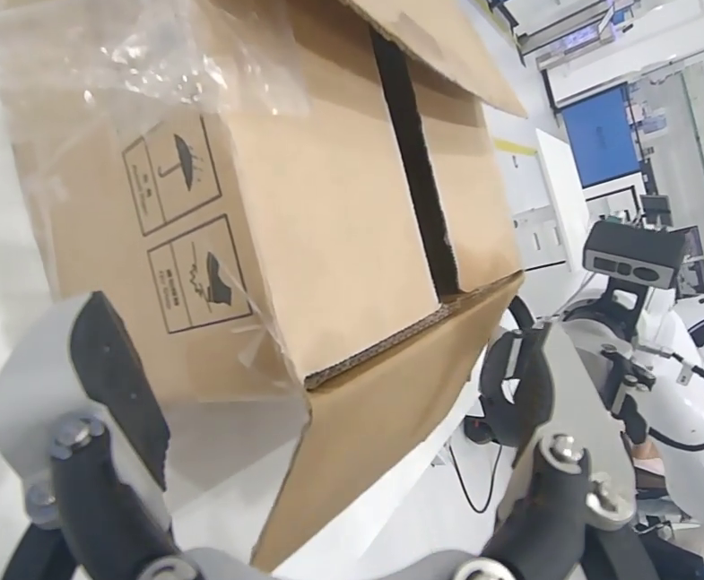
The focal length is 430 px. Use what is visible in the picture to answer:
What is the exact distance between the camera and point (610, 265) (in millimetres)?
343

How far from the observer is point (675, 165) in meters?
6.343

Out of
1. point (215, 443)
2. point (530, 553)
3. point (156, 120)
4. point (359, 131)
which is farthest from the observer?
point (215, 443)

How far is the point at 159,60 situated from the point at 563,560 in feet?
0.536

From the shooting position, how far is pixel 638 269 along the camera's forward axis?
33.1 centimetres

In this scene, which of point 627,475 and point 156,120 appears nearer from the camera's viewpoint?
point 627,475

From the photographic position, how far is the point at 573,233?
1642mm

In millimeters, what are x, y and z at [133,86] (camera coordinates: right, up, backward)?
(-75, 70, -143)

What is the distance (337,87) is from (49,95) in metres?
0.129

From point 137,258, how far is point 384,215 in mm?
102

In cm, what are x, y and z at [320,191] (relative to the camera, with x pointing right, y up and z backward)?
(-1.1, 3.5, -15.5)

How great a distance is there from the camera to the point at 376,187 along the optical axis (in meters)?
0.187

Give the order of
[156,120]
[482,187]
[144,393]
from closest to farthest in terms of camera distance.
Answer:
[144,393] → [156,120] → [482,187]

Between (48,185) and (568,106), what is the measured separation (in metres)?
7.737

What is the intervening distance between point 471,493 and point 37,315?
2.158 meters

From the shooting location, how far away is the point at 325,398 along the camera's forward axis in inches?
5.31

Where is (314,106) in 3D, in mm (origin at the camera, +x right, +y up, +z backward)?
(-14, 69, -162)

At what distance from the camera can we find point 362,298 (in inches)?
6.41

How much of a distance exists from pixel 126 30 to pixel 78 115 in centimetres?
5.0

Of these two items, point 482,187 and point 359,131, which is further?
point 482,187

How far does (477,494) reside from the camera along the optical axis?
2.060 metres

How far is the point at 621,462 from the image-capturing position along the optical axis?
82 mm

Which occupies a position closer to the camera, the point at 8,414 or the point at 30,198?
the point at 8,414
